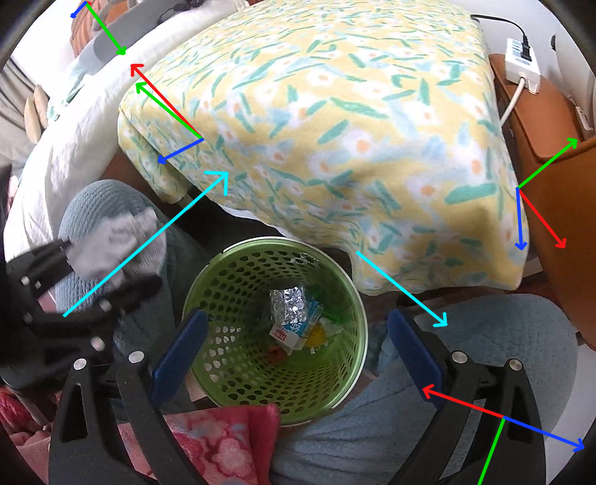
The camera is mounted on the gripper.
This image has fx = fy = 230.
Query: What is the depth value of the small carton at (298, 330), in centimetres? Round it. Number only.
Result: 48
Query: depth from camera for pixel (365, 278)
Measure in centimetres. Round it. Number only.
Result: 21
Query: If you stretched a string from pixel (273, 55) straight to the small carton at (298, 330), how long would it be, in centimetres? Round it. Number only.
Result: 48
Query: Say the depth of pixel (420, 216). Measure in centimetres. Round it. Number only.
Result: 10
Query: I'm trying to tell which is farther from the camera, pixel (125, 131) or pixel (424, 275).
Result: pixel (125, 131)
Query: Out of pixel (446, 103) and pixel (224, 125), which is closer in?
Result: pixel (446, 103)
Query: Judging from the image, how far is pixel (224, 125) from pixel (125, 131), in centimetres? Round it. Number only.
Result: 22
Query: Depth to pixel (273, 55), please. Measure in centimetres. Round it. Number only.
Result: 13
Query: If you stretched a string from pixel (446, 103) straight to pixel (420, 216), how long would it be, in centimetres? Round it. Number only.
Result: 6
